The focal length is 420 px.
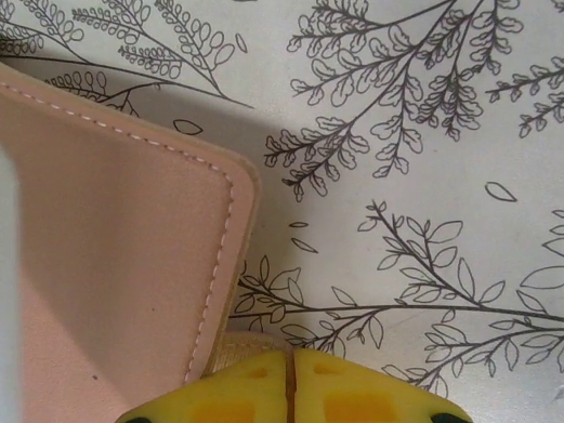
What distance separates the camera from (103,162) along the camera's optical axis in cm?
8.4

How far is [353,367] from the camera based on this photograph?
7.8cm

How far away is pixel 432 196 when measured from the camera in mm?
77

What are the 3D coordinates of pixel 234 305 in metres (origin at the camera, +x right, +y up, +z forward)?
(-0.011, -0.021, 0.095)

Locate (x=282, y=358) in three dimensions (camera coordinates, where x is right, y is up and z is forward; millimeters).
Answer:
(0, -29, 82)

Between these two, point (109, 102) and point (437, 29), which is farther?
point (109, 102)

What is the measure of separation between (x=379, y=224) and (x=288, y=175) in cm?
2.0

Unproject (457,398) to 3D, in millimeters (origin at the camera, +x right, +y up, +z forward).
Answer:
(36, -38, 85)

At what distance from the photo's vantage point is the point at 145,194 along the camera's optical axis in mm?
82

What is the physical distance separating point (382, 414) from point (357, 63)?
60mm

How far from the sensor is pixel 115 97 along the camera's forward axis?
0.09m

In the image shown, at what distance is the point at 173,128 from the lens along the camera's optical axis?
0.291 feet

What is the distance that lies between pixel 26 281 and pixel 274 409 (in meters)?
0.07

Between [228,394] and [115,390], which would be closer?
[228,394]

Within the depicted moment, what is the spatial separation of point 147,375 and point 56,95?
6.2cm

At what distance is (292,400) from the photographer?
0.231 ft

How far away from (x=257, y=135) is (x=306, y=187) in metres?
0.01

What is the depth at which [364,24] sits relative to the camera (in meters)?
0.07

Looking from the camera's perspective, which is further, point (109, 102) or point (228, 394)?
point (109, 102)

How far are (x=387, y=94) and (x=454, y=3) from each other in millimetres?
18

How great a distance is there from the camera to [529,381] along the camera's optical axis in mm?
80
